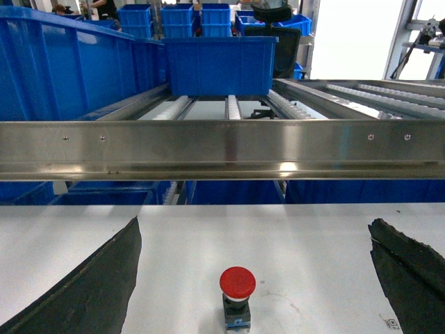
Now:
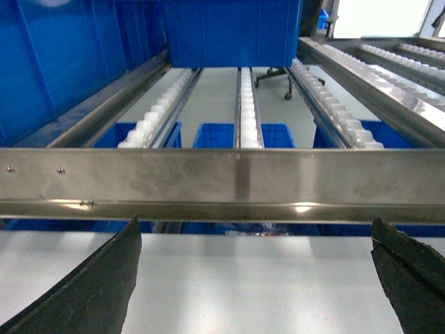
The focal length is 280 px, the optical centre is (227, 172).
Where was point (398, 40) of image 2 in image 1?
[356, 81]
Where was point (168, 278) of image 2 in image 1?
[175, 230]
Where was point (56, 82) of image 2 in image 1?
[91, 91]
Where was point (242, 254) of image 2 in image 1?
[231, 215]
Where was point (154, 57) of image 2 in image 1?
[157, 87]
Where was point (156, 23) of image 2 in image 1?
[159, 62]
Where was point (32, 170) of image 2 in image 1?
[82, 138]
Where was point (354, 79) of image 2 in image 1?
[315, 98]
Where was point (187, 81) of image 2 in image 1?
[185, 103]
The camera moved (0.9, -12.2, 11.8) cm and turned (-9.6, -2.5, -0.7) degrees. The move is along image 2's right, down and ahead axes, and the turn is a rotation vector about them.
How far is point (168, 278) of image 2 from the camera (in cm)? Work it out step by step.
Match in image 1: (175, 230)
Lens distortion: small
Without the rotation = (175, 230) rotated by (9.6, 2.5, 0.7) degrees = (188, 181)
Shift in y = 181 − 278 = -97 px
Pixels from centre = 181 − 172 = 9 px
Depth = (focal length × move down − pixels from centre × move ahead) / shift = (280 × (-12.2) − 9 × 11.8) / (-97) = (-3416 − 106.2) / (-97) = -3522.2 / (-97) = 36.3 cm
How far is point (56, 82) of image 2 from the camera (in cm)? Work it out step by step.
Match in image 1: (91, 91)
Lens distortion: small
Without the rotation = (91, 91) rotated by (9.6, 2.5, 0.7) degrees = (99, 38)
Shift in y = 38 − 82 = -44 px
Pixels from centre = 38 − 172 = -134 px
Depth = (focal length × move down − pixels from centre × move ahead) / shift = (280 × (-12.2) − (-134) × 11.8) / (-44) = (-3416 − (-1581.2)) / (-44) = -1834.8 / (-44) = 41.7 cm
